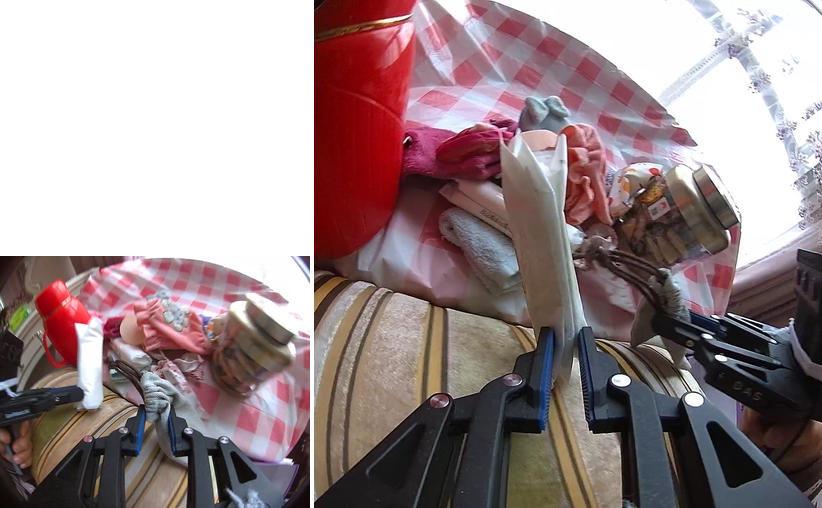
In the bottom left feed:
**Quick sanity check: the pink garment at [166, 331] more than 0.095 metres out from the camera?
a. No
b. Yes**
b

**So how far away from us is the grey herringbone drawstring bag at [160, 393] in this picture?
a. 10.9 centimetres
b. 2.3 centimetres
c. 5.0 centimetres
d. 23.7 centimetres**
a

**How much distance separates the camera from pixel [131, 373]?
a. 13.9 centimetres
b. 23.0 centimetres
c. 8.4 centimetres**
a

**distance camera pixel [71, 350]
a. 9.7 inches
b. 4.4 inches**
a

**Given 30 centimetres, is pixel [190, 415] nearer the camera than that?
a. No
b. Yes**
b

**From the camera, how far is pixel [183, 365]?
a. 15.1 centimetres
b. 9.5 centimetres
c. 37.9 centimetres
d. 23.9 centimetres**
d

